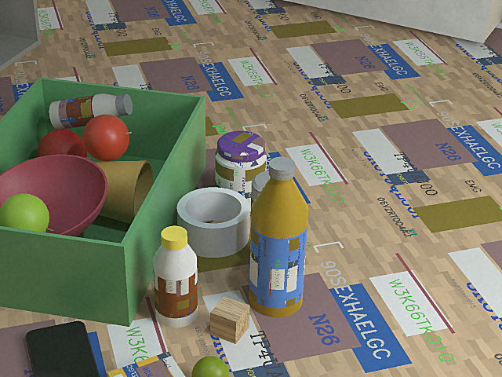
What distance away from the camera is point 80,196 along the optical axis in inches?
47.84

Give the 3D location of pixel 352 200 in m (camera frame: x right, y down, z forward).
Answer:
(0.149, 0.018, 1.330)

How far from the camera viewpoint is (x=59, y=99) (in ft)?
4.55

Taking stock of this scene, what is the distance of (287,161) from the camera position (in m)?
1.03

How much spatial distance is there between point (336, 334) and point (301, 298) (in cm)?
6.5

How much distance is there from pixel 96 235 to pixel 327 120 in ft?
1.59

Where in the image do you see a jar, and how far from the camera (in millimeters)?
(239, 161), 1244 millimeters

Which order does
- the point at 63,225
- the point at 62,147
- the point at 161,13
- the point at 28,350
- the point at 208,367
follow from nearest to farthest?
the point at 208,367, the point at 28,350, the point at 63,225, the point at 62,147, the point at 161,13

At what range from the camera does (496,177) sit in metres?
1.39

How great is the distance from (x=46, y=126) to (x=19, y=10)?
419 millimetres

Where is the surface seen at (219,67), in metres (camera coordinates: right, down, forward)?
(-0.060, -0.227, 1.697)

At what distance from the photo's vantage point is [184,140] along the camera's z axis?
49.07 inches

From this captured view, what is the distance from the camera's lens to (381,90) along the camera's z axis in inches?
64.16

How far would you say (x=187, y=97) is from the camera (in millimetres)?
1339

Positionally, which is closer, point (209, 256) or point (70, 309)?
point (70, 309)

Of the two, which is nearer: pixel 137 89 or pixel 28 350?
pixel 28 350

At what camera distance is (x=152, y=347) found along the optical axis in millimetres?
1062

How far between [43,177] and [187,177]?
20.1cm
